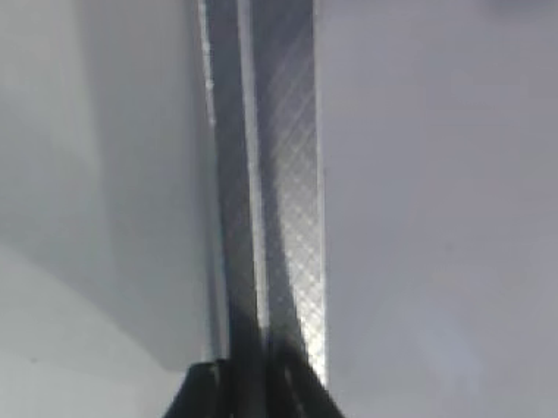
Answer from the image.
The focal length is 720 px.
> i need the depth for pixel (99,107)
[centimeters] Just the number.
9.7
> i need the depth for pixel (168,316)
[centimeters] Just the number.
10.9
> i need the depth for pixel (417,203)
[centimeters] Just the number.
11.0
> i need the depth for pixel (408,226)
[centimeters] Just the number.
11.1
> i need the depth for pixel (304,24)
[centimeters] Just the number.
9.6
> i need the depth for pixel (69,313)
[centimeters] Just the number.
10.6
